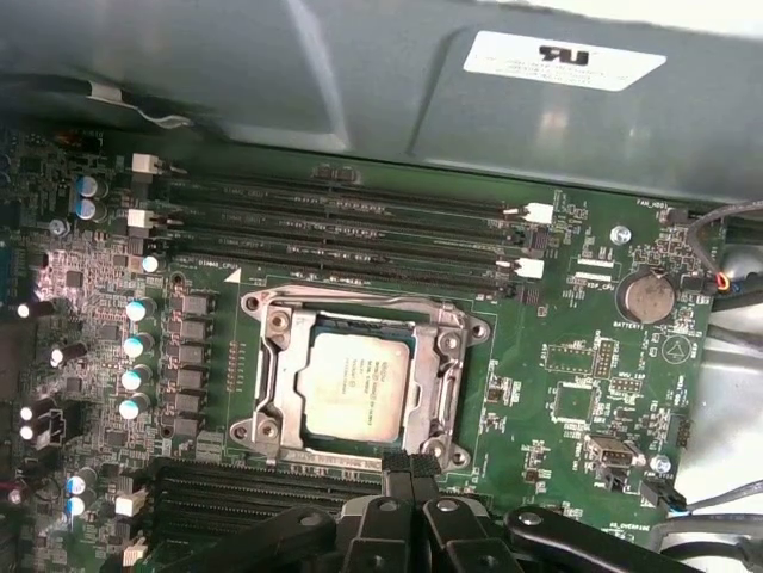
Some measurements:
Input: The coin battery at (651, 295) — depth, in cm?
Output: approximately 19 cm
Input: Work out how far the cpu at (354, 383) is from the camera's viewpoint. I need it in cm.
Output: approximately 19 cm
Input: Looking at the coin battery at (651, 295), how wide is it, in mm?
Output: approximately 23 mm
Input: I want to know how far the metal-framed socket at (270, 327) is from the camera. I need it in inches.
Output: approximately 8 in
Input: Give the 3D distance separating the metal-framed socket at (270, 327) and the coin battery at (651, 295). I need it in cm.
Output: approximately 16 cm
